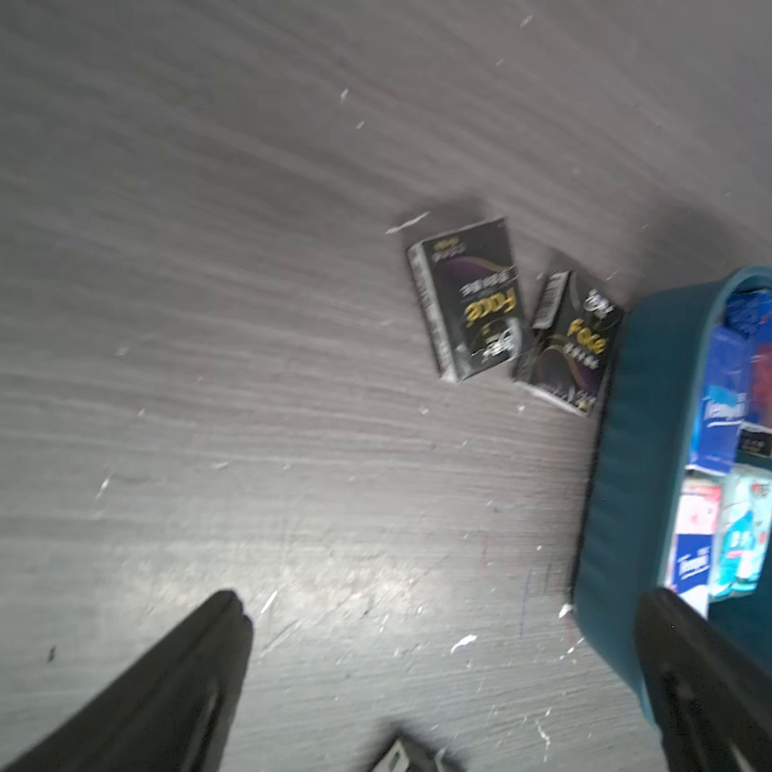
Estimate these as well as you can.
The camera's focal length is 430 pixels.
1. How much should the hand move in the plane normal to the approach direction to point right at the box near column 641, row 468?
Aligning the claw with the box near column 641, row 468 in the gripper's own frame takes 11.3 cm right and 6.0 cm down.
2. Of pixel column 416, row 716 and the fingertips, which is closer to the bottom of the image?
Pixel column 416, row 716 is closer to the bottom edge than the fingertips.
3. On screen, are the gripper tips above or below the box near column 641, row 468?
The gripper tips appear below the box near column 641, row 468 in the picture.
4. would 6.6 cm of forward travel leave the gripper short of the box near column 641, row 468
Yep.
